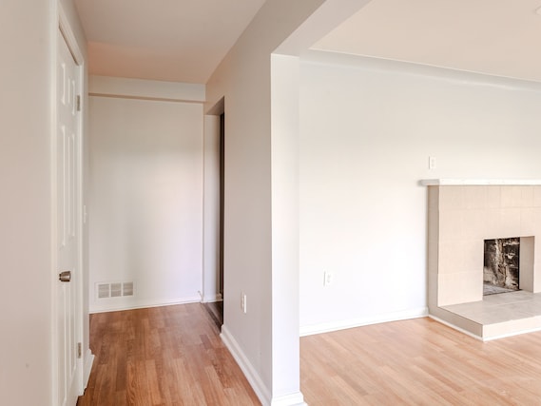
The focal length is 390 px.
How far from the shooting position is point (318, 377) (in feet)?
8.53

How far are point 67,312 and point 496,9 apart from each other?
116 inches

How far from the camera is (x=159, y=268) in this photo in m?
4.18

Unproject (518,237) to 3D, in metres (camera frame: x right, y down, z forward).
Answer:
(2.63, 0.36, 4.06)

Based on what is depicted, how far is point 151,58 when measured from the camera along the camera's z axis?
3217 mm

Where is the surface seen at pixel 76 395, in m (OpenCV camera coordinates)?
(-1.11, 1.10, 2.24)

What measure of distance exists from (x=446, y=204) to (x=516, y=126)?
139cm

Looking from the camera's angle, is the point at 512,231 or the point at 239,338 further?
the point at 512,231

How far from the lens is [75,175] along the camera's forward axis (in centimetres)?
229

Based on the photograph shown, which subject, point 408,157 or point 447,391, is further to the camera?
point 408,157

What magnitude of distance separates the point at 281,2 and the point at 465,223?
2.80 m

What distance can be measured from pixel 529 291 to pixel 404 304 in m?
1.52

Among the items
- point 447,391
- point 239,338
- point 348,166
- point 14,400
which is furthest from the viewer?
point 348,166

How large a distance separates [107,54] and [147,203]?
156 cm

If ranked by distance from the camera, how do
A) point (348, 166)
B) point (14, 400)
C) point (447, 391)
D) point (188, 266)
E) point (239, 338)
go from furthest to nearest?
1. point (188, 266)
2. point (348, 166)
3. point (239, 338)
4. point (447, 391)
5. point (14, 400)

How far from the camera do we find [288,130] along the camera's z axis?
2215mm

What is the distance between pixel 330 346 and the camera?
10.1ft

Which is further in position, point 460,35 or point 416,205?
point 416,205

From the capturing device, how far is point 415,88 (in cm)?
369

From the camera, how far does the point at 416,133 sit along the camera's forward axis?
12.1ft

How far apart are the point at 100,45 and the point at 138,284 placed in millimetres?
2367

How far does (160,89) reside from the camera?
3.94 meters

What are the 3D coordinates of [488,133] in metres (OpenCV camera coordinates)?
(2.27, -0.72, 3.99)
